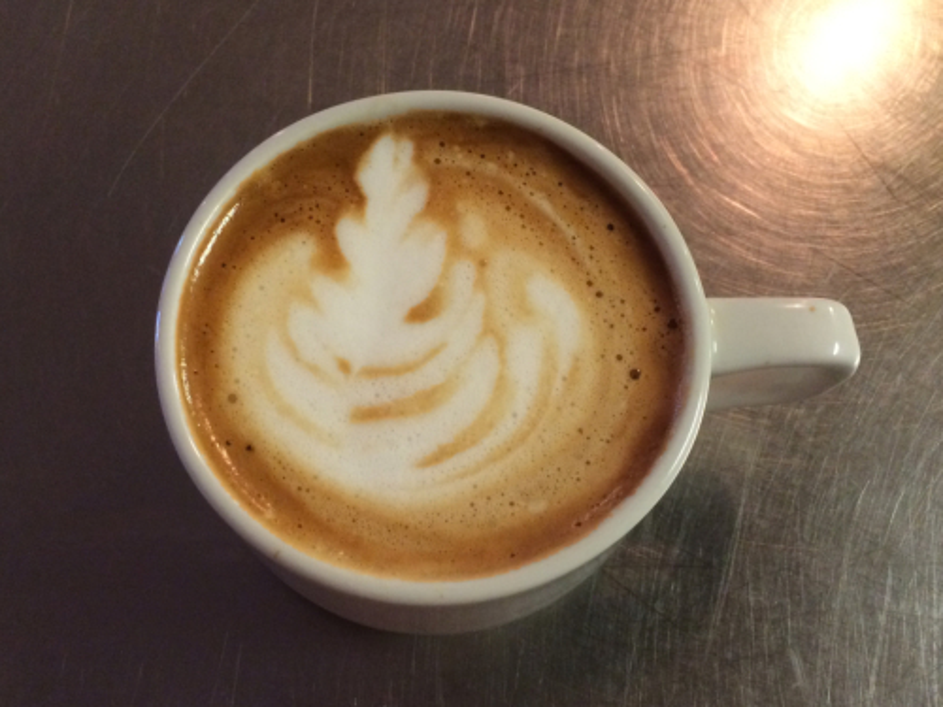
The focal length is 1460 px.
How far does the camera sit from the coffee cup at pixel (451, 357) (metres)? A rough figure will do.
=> 0.25
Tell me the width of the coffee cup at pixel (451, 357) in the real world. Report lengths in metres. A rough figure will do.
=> 0.09
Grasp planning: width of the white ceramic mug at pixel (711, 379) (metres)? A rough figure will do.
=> 0.08
